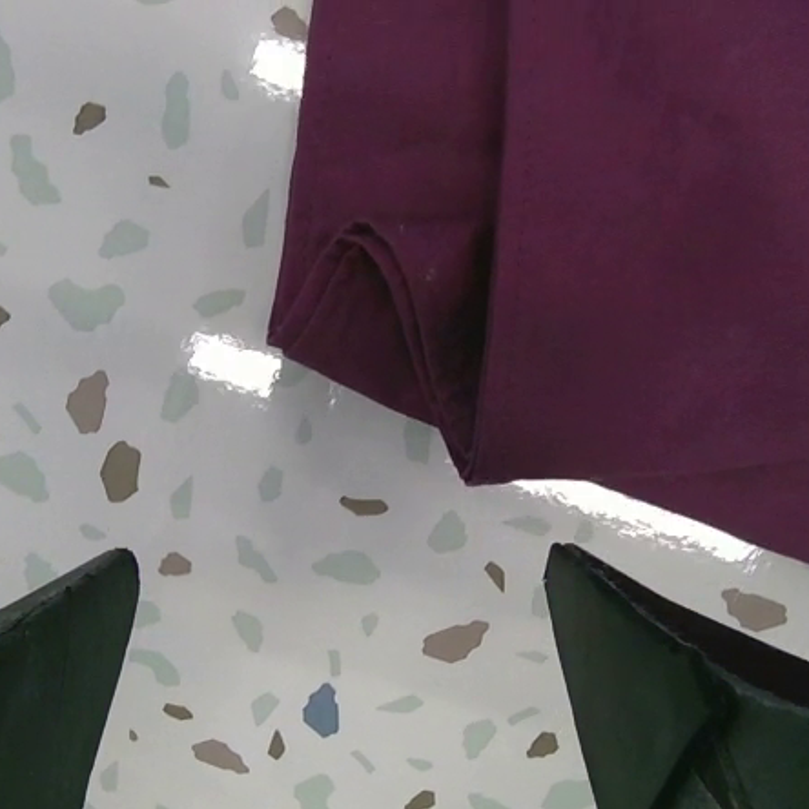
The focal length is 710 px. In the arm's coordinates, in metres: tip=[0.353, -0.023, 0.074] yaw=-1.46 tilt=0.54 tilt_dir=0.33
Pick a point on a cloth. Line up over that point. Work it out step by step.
Cloth: at (627, 241)
Spot straight below the gripper: (377, 459)
Gap right in the picture ≈ 0.063 m
Gap up in the picture ≈ 0.062 m
Picture right, in the arm's axes = (cos(yaw), sin(yaw)) = (cos(-1.46), sin(-1.46)) = (0.111, -0.994)
Picture up, in the arm's axes = (-sin(yaw), cos(yaw)) = (0.994, 0.111)
Move = gap right × picture right + gap up × picture up = 0.063 × (0.111, -0.994) + 0.062 × (0.994, 0.111) = (0.069, -0.056) m
New position = tip + move = (0.353, -0.023) + (0.069, -0.056) = (0.422, -0.079) m
Distance to move = √(0.069² + (-0.056)²) = 0.089 m
Lined up before the move (within 0.02 m)? 0.089 ≥ 0.02, so no
